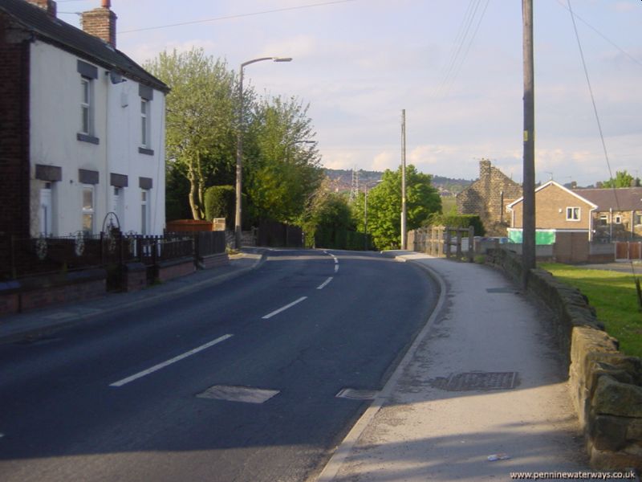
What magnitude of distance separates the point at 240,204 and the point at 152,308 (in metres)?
17.5

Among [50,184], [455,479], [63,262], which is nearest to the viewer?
[455,479]

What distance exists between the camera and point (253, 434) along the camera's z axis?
706 cm

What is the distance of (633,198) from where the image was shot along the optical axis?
77.4 metres

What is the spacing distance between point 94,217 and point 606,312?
14.2m

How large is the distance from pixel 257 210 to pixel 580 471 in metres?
41.1

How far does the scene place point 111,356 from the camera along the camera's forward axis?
35.2 ft

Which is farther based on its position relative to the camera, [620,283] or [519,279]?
[620,283]

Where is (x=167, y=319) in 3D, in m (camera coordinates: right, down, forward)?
(-3.06, 1.56, 14.56)

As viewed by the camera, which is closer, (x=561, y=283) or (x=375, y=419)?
(x=375, y=419)

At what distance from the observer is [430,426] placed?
7.11 m

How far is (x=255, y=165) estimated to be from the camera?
147ft

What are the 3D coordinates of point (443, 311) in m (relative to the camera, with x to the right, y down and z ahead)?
(2.58, 1.48, 15.43)

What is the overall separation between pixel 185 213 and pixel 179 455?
38465 millimetres

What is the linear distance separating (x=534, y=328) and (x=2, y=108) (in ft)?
43.6

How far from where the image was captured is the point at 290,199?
4662 centimetres

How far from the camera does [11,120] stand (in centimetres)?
1767

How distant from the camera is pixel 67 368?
9.83m

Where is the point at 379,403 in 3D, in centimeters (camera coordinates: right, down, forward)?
(64, 179, 808)

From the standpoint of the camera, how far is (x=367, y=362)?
1063 centimetres

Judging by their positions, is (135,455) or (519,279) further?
(519,279)

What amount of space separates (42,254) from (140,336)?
4.42m

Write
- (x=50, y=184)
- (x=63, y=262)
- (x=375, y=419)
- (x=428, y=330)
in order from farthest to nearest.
(x=50, y=184) → (x=63, y=262) → (x=428, y=330) → (x=375, y=419)
